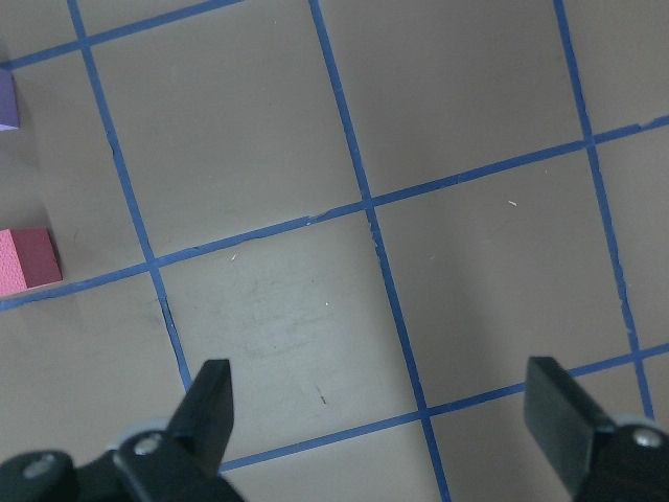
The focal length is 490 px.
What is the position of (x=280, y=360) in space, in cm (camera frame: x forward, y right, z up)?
(53.1, -6.8, -12.1)

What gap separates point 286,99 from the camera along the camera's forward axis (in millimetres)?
507

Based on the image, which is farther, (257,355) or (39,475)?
(257,355)

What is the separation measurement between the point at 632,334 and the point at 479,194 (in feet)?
0.744

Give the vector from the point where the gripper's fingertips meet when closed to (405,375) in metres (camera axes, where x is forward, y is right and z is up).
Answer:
(0.372, 0.056, -0.099)

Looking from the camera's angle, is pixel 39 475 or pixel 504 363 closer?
pixel 39 475

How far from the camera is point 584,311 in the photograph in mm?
524

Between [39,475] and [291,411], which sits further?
[291,411]

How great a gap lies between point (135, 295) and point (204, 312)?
0.076 metres

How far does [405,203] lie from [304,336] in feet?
0.585

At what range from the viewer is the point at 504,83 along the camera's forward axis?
50.5 cm

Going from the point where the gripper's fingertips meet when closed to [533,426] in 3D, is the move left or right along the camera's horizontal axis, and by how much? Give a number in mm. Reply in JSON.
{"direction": "right", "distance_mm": 43}

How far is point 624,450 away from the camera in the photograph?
0.315ft

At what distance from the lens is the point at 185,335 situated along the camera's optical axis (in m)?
0.529

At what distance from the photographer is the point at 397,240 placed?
0.519m

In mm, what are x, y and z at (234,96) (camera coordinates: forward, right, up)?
(507, -113, 158)

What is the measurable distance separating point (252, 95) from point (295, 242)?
0.158 meters

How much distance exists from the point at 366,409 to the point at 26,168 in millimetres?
444

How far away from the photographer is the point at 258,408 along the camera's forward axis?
0.535 metres

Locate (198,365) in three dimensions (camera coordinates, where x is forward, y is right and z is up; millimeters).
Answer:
(531, -158, -127)

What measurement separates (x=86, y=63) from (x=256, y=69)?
0.177 metres

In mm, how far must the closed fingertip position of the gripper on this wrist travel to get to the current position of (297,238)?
369

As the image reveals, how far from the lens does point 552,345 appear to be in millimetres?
527

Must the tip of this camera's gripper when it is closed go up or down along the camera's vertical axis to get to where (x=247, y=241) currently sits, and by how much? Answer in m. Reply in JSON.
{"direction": "up", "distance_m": 0.047}

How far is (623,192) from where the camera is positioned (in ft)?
1.686
